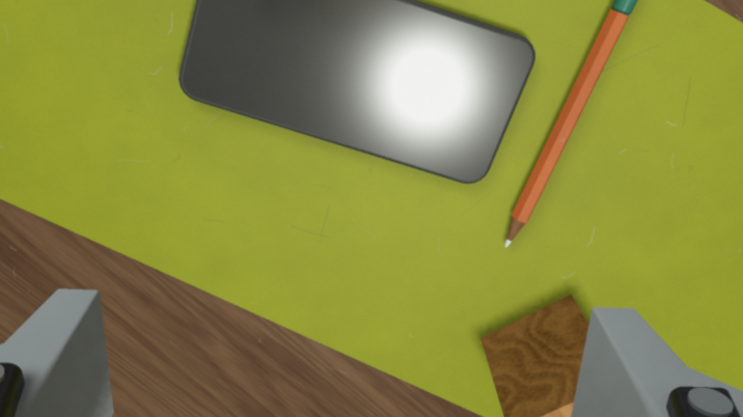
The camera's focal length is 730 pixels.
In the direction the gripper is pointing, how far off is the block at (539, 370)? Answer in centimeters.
17.2 centimeters ahead.
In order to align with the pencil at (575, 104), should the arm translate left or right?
Easy: right.
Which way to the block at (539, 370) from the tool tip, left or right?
Right.
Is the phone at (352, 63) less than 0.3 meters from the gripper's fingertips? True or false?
true
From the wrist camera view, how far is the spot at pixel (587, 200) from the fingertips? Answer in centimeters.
About 25.2 centimeters straight-line.
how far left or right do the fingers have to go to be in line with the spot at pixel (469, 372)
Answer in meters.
From here, 0.063 meters to the right.
